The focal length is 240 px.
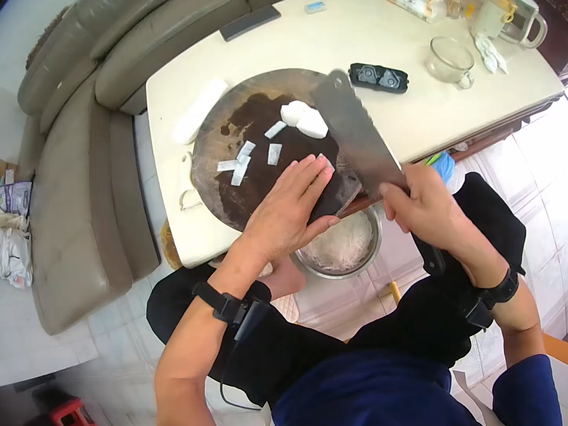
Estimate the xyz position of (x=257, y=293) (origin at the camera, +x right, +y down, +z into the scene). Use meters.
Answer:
(-0.061, 0.182, 0.524)

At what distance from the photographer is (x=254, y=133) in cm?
39.8

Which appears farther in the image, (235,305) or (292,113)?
(292,113)

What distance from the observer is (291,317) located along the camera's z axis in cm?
81.4

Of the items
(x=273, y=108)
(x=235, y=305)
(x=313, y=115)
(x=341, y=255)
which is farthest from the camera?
(x=341, y=255)

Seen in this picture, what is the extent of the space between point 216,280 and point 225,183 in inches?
6.56

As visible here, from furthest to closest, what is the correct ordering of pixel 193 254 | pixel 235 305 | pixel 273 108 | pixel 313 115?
1. pixel 193 254
2. pixel 273 108
3. pixel 313 115
4. pixel 235 305

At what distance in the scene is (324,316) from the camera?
799mm

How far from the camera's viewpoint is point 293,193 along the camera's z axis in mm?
327

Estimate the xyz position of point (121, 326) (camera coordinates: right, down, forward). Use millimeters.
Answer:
(-1024, 675, 1126)

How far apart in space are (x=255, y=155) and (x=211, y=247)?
18.4 centimetres

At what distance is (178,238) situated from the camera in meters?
0.456

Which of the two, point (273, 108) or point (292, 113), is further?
point (273, 108)

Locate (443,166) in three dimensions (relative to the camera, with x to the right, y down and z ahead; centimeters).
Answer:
(49.7, -15.4, 63.2)

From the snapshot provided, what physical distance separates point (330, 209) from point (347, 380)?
0.870 ft

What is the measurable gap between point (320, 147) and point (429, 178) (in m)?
0.194

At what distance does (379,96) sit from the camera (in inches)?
15.27

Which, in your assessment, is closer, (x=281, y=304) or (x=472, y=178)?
(x=472, y=178)

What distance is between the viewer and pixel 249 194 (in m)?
0.382

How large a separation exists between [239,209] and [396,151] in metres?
0.281

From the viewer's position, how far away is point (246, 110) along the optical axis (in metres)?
0.411

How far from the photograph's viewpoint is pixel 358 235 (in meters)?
0.760

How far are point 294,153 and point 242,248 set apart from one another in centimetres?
16.6
